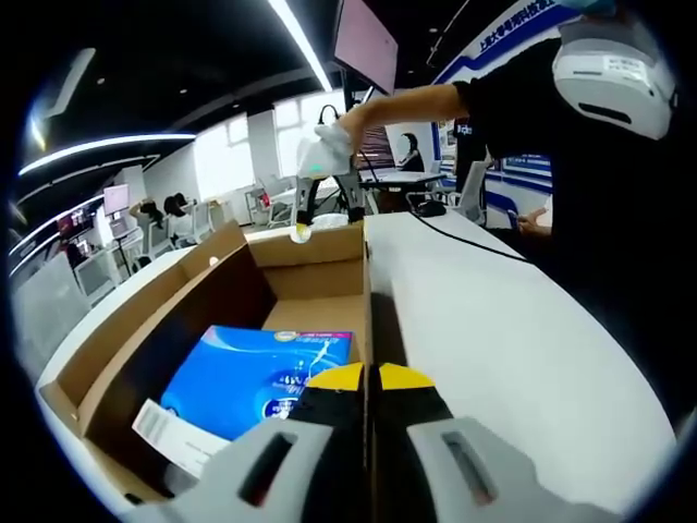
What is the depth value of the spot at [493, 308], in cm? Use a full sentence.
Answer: The spot at [493, 308] lies at roughly 23.8 cm from the camera.
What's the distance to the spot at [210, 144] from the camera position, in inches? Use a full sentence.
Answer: The z-distance from the camera to the spot at [210, 144] is 141.8 in.
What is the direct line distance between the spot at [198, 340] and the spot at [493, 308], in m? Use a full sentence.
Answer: In the real scene, the spot at [198, 340] and the spot at [493, 308] are separated by 0.315 m, point to point.
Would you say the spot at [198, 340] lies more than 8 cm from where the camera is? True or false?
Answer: True
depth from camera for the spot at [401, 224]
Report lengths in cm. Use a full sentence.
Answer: The range from the camera to the spot at [401, 224] is 59.2 cm.
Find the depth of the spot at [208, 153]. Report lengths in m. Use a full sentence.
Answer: The z-distance from the camera to the spot at [208, 153] is 3.677 m.
